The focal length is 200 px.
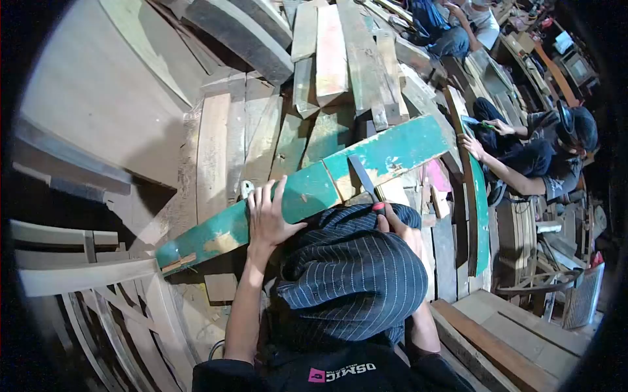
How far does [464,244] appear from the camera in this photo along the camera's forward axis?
75.5 cm

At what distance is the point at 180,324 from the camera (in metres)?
0.481

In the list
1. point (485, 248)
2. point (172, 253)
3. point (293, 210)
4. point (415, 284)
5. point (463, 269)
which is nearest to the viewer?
point (415, 284)

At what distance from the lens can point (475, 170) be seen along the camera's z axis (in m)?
0.686

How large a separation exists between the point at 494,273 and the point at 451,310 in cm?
51.8

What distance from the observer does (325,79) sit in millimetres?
526

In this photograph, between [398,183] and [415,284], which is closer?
[415,284]

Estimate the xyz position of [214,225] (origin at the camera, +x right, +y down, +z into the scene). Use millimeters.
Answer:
(-262, 79, 455)

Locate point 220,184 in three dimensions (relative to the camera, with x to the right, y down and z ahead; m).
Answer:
(-0.305, -0.031, 0.573)

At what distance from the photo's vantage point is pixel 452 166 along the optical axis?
764 mm

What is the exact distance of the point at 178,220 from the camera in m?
0.559

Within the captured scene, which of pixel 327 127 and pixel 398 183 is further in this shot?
pixel 398 183

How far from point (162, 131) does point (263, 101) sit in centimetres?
40.0

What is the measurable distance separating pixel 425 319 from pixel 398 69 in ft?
2.827

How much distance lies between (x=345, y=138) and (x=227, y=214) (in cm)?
35.8

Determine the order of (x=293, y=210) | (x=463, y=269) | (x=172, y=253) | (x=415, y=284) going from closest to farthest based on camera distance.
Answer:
(x=415, y=284) < (x=293, y=210) < (x=172, y=253) < (x=463, y=269)

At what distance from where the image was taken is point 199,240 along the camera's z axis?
45.6 centimetres

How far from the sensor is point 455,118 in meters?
0.752

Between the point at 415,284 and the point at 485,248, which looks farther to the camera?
the point at 485,248

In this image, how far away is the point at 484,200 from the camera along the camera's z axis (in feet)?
2.189

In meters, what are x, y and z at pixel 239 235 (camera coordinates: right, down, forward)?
(-0.183, 0.096, 0.436)

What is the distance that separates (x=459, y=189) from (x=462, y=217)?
134 millimetres

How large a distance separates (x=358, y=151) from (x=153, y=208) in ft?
2.292
